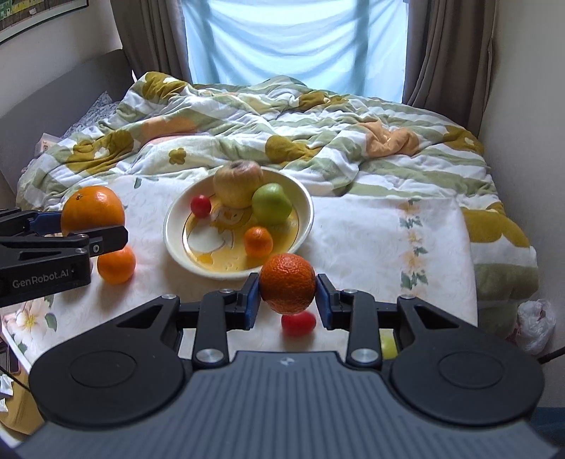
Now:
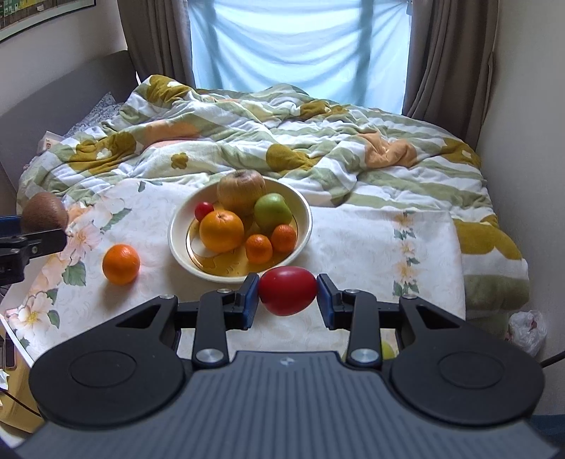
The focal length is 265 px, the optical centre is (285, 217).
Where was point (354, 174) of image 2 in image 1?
[356, 163]
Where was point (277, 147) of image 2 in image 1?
[276, 138]
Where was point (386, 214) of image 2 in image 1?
[391, 202]
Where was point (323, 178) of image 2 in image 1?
[324, 168]
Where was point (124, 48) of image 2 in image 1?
[119, 47]
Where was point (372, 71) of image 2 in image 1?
[371, 60]
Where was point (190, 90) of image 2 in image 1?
[186, 85]
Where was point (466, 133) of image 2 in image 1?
[468, 120]
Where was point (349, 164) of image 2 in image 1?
[351, 153]
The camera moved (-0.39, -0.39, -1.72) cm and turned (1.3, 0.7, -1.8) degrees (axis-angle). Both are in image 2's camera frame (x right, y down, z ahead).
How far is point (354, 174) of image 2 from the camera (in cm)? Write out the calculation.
Same point in image 1: (356, 163)
Lens distortion: small
Without the rotation = (356, 163) rotated by (-1.3, -0.7, 1.8) degrees = (354, 172)
Parallax in y = 172 - 174 = -2 px, too small to triangulate
Depth by eye ≈ 75.9 cm
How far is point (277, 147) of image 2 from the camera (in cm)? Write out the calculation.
Same point in image 1: (276, 138)
Lens distortion: small
Without the rotation = (276, 138) rotated by (-1.3, -0.7, 1.8) degrees = (275, 144)
Parallax in y = 144 - 147 = -3 px, too small to triangulate
Depth by eye ≈ 78.6 cm
